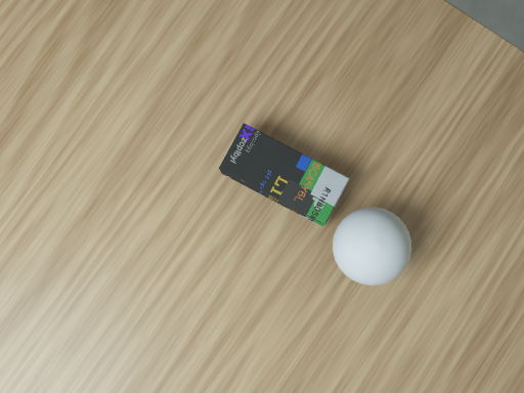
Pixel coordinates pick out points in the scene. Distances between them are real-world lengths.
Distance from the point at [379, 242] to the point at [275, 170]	10.9 centimeters
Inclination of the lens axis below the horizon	84°
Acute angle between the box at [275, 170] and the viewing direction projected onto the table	57°
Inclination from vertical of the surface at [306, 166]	90°
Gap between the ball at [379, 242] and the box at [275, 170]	1.0 centimeters
